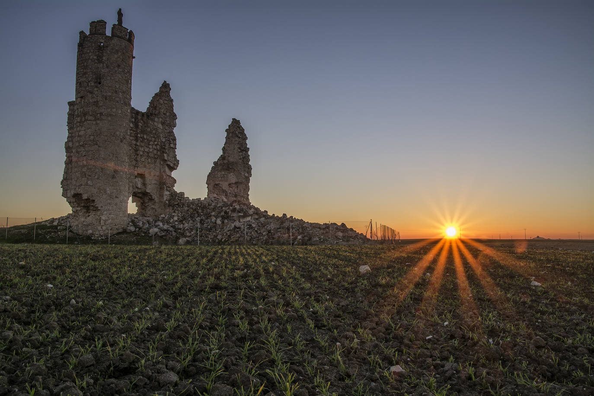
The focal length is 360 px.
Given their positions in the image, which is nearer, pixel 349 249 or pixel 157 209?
pixel 349 249

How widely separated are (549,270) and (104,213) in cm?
2107

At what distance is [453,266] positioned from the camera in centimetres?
1120

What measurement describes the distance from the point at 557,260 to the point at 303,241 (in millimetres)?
13543

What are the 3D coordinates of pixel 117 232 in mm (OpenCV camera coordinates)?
(-10489, 2012, 20938)

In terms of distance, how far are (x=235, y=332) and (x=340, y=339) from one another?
136 cm

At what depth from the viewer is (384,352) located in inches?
170

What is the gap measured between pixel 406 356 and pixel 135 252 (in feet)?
34.2

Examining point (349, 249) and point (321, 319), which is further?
point (349, 249)

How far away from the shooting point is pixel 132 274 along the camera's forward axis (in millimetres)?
7699

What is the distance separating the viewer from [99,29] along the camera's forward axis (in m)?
21.4

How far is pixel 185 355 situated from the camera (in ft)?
12.6

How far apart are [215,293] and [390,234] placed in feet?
86.2

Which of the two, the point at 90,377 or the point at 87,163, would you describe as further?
the point at 87,163

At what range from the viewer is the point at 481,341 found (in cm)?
446

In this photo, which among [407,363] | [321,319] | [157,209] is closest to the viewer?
[407,363]

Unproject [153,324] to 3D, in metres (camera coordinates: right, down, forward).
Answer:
(-1.89, 1.67, 4.73)

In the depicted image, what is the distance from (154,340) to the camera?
4242 millimetres

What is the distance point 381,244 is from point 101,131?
1991cm

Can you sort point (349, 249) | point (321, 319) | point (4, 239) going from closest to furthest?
point (321, 319) → point (349, 249) → point (4, 239)

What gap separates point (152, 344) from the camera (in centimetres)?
412

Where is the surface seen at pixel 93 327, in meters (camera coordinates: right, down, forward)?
(-2.55, 1.62, 4.47)

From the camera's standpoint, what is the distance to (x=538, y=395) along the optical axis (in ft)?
10.6
